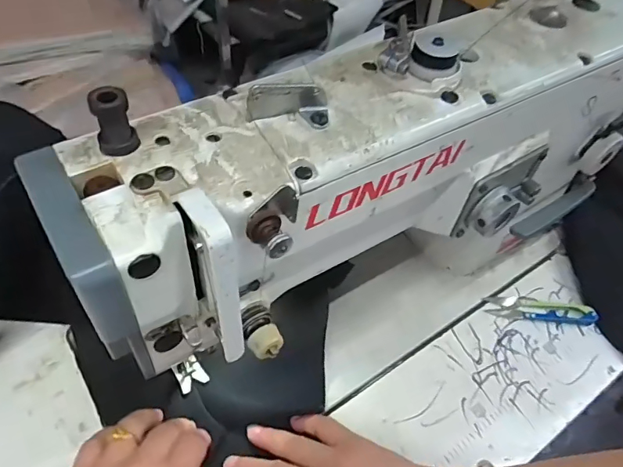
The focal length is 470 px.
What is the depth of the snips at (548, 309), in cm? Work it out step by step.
Edge pixels: (487, 302), (598, 317)
True size ≈ 10.9 cm
Apparent size = sqrt((598 - 487)^2 + (317 - 302)^2) = 112 px
Distance = focal length * true size / apparent size = 470 * 10.9 / 112 = 45.7 cm
